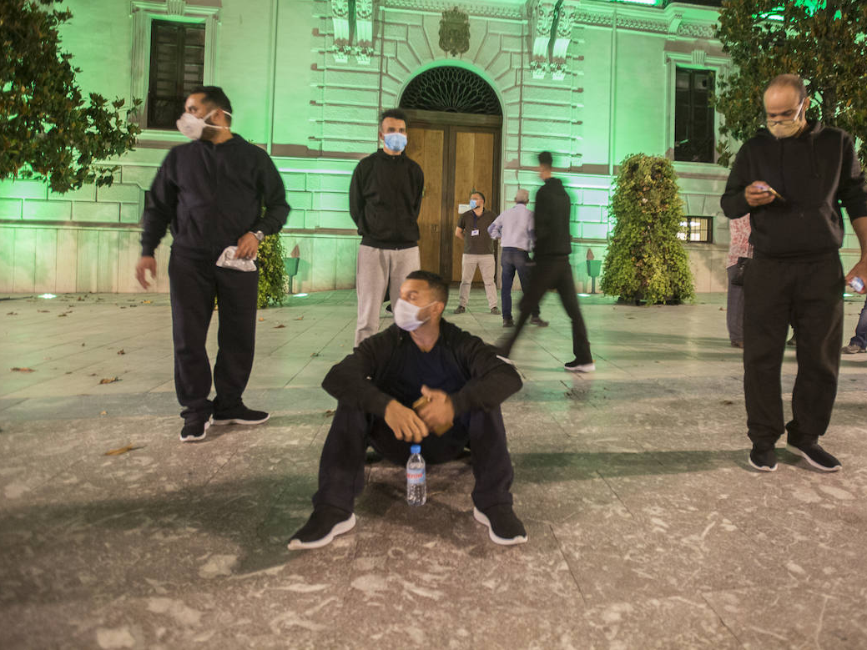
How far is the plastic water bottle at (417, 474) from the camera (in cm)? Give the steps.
Edges: (415, 443), (416, 505)
Physical span ≈ 24.2 cm
Span in pixels = sqrt((416 - 415)^2 + (505 - 443)^2) = 62 px
Focal length ≈ 670 px
Depth = focal length * physical span / span in pixels = 670 * 24.2 / 62 = 261.5 cm
